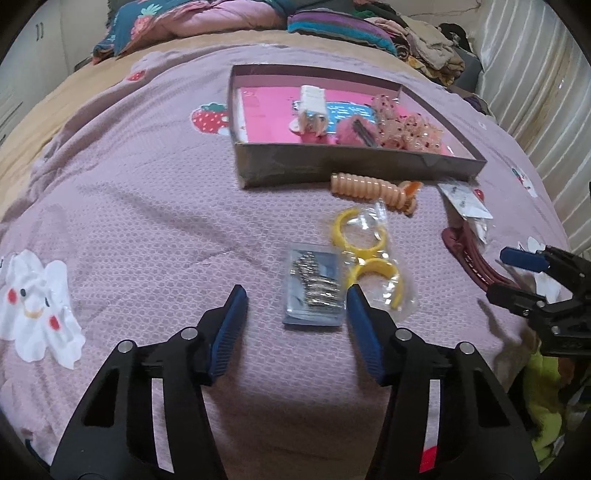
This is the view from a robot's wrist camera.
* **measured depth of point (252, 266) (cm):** 13.3
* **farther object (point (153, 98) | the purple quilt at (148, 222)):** point (153, 98)
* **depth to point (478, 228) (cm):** 17.9
